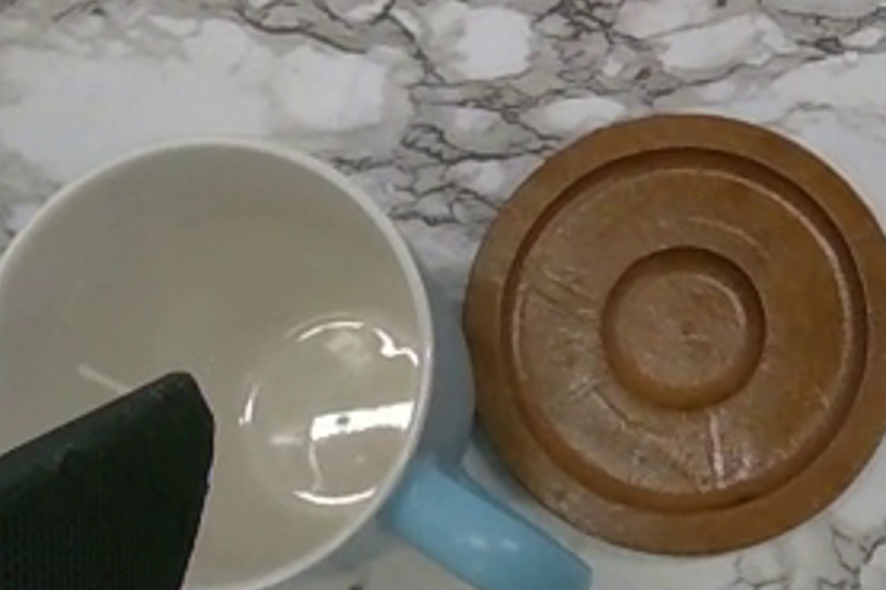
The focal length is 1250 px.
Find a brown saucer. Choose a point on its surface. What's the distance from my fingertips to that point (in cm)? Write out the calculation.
Where the fingertips would meet: pixel (572, 402), depth ≈ 14.9 cm
Brown saucer: pixel (689, 326), depth ≈ 31.1 cm
Forward = object depth - fingertip depth = 31.1 - 14.9 = 16.2 cm
Right of the fingertips ≈ 2.1 cm
Down from the fingertips ≈ 0.1 cm
Total distance = sqrt(forward^2 + right^2 + down^2) = sqrt(16.2^2 + 2.1^2 + 0.1^2) = 16.3 cm
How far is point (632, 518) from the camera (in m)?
0.30
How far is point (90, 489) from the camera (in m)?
0.12
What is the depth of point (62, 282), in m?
0.23
